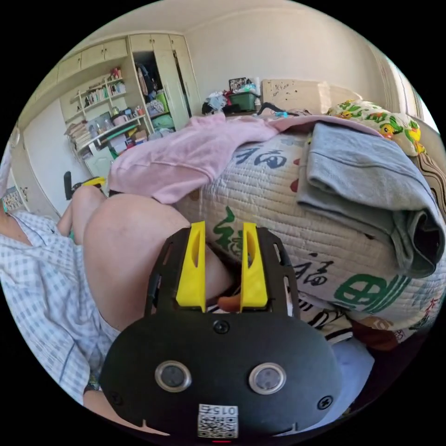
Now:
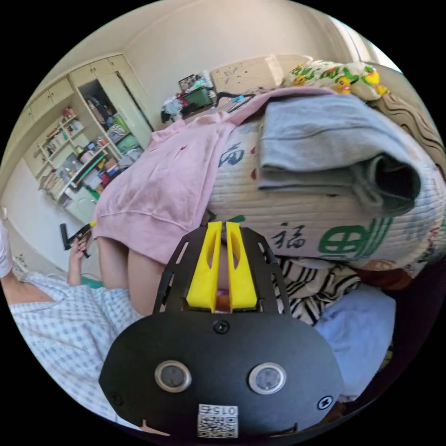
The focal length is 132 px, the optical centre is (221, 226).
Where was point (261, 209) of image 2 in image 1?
[291, 227]
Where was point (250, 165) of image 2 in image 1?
[291, 175]
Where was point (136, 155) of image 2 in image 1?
[167, 136]
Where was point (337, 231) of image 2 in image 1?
[362, 279]
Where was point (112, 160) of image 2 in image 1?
[143, 131]
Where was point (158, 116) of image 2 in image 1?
[199, 106]
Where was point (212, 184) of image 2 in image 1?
[242, 180]
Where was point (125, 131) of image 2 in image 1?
[164, 110]
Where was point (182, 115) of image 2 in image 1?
[223, 113]
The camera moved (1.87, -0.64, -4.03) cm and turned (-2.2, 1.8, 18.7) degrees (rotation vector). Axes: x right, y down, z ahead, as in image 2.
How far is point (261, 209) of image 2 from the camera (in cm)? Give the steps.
In image 1: (291, 227)
Lens distortion: too large to triangulate
Depth ≈ 20.6 cm
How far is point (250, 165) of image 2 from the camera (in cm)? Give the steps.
In image 1: (291, 175)
Lens distortion: too large to triangulate
Depth ≈ 21.4 cm
